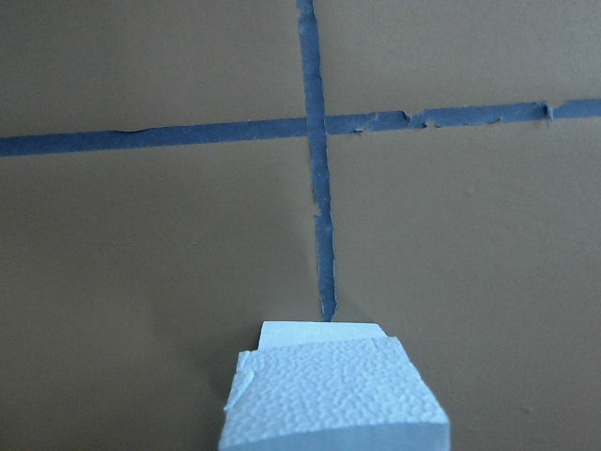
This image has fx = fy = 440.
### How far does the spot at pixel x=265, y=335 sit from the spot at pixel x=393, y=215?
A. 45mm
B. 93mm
B. 93mm

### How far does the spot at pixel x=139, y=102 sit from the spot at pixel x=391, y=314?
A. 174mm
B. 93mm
A. 174mm

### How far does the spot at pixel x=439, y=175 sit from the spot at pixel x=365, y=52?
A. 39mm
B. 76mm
B. 76mm

